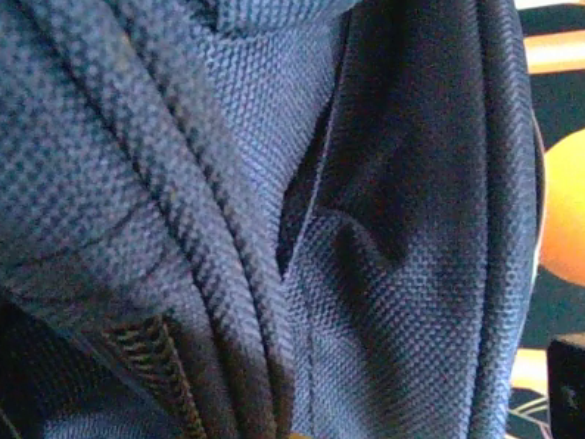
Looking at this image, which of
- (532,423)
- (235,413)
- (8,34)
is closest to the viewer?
(8,34)

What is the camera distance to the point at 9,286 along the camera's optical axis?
58mm

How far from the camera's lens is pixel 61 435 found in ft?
0.306

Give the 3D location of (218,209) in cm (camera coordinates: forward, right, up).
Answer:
(6.0, -0.8, 0.1)

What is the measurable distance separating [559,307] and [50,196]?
681mm

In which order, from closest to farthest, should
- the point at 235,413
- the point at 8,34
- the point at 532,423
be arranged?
the point at 8,34, the point at 235,413, the point at 532,423

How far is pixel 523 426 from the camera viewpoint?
2.105 ft

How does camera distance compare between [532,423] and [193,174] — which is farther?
[532,423]

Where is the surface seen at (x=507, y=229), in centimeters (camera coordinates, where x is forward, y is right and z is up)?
(9.4, 3.3, -0.2)

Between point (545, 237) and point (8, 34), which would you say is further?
point (545, 237)

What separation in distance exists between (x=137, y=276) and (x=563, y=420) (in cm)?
20.6

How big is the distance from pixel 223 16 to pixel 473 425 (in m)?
0.077

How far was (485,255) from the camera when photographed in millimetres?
95

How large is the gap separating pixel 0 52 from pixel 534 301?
683 mm

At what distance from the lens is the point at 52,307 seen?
5.9 centimetres

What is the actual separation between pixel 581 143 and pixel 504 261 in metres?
0.647

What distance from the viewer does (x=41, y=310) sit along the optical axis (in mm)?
59

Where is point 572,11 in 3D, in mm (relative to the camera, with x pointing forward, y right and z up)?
(692, 308, 230)

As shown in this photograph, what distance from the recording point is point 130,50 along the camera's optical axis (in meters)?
0.052

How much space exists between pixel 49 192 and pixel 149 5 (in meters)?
0.020

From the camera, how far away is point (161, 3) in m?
0.055

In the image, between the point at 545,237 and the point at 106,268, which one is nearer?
the point at 106,268

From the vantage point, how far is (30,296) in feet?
0.190
